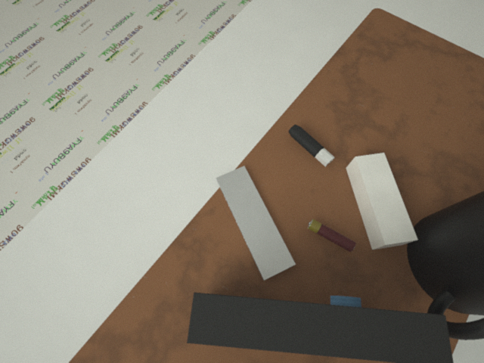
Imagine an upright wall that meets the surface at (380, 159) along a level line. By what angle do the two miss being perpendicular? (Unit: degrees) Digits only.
0
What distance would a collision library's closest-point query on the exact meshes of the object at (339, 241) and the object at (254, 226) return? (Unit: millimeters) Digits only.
27
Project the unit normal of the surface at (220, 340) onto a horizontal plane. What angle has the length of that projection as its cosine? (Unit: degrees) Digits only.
90
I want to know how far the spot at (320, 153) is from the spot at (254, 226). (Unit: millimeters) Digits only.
103
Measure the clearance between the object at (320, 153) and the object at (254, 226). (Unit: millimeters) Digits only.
62
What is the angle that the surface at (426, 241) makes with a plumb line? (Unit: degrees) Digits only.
0
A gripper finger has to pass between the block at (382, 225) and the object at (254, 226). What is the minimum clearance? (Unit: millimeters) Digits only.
76
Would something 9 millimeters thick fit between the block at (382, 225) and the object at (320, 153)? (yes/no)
yes
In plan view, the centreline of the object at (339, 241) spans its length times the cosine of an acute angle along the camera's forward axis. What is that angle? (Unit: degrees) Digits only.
61
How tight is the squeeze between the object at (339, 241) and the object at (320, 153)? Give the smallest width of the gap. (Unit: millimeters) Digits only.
60
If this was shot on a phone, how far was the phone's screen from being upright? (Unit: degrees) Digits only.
68
